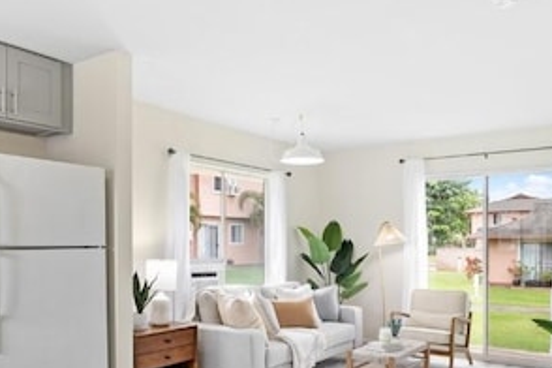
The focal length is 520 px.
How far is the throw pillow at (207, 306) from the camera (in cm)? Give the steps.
Opposite edges: (207, 288), (210, 324)
Physical span ≈ 30.6 cm
Span in the image = √((210 − 207)² + (324 − 288)²) = 36 px
Distance = focal length × physical span / span in the image = 520 × 30.6 / 36 = 442.0 cm
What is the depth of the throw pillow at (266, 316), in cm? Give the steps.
Opposite edges: (257, 293), (276, 338)
Physical span ≈ 42.8 cm
Span in the image = √((276 − 257)² + (338 − 293)²) = 49 px
Distance = focal length × physical span / span in the image = 520 × 42.8 / 49 = 454.2 cm
